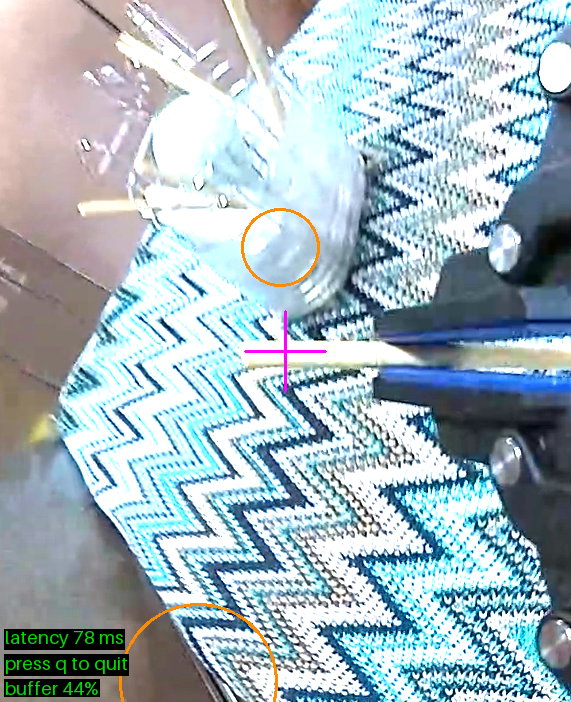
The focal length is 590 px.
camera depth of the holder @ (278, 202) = 12.9 in
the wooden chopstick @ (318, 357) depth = 5.1 in
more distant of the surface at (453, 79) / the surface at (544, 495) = The surface at (453, 79)
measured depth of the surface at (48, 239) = 44.2 in
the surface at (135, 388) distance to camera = 18.8 in
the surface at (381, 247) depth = 14.9 in
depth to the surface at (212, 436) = 15.7 in
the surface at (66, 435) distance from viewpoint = 19.9 in
